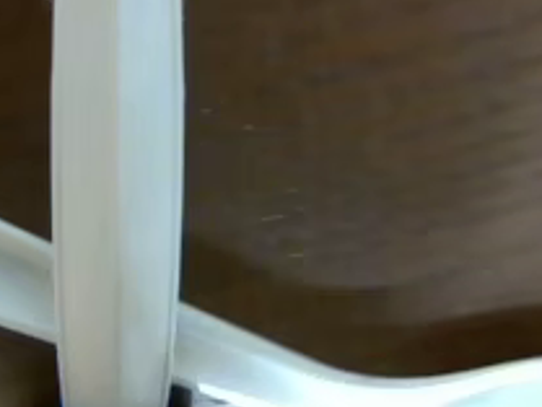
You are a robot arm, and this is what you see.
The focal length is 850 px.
- So how far away from us is pixel column 496, row 92 in this picture?
[A] 17.2cm
[B] 4.4cm
[C] 8.7cm
- C
- If I'm looking through this camera, how far away is pixel column 325, row 180?
[A] 17.4cm
[B] 69.9cm
[C] 8.7cm
[D] 34.9cm
- C
- I'm trying to tell which is farther from the camera, pixel column 24, row 19 or pixel column 478, row 273.
[A] pixel column 24, row 19
[B] pixel column 478, row 273
- B
- Where along the depth axis is pixel column 333, row 133, counting from the camera?
[A] 8.5cm
[B] 4.8cm
[C] 1.5cm
[D] 2.7cm
- A
- Camera distance of pixel column 125, row 366?
[A] 4.7cm
[B] 31.3cm
[C] 8.8cm
[D] 16.6cm
- C
- Can you tell how far pixel column 45, row 330 is from the camera?
[A] 16.3cm
[B] 4.5cm
[C] 8.5cm
- C
- Checking: how far is pixel column 45, row 330 from pixel column 325, row 180?
[A] 0.8cm
[B] 1.6cm
[C] 3.2cm
- C
